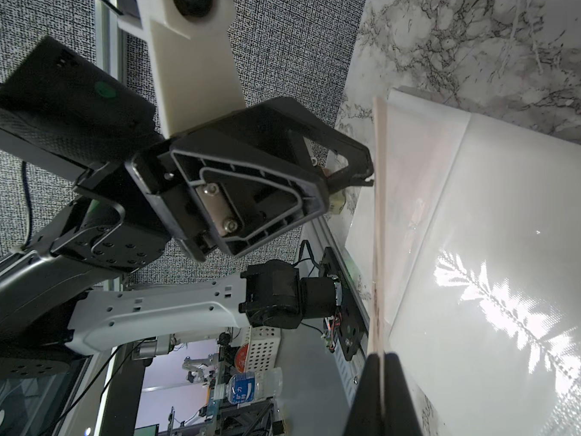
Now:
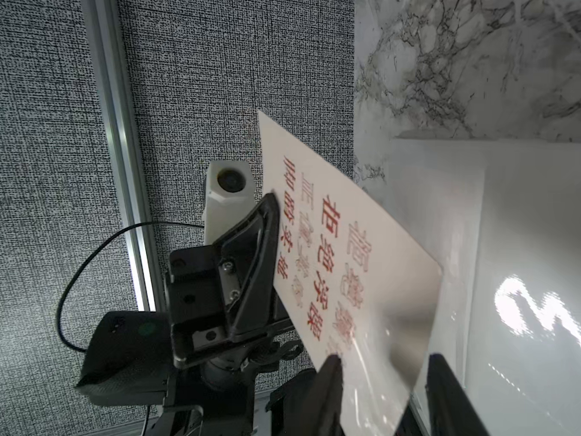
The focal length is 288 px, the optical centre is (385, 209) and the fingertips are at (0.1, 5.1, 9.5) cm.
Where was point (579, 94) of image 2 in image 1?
[531, 100]
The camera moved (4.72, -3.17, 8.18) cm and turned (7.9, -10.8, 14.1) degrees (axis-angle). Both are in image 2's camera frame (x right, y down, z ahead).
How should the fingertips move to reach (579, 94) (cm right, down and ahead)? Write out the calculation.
Same point in image 1: (531, 100)
Lens distortion: small, but non-square pixels can throw off triangulation
Depth by eye ~ 14.0 cm
Right of the camera ~ 9.5 cm
Down from the camera ~ -5.2 cm
From the fingertips = (right, down, depth) - fingertips = (9.5, -5.2, 14.0) - (0.1, 5.1, 9.5) = (9.4, -10.3, 4.5) cm
Between the fingers? no
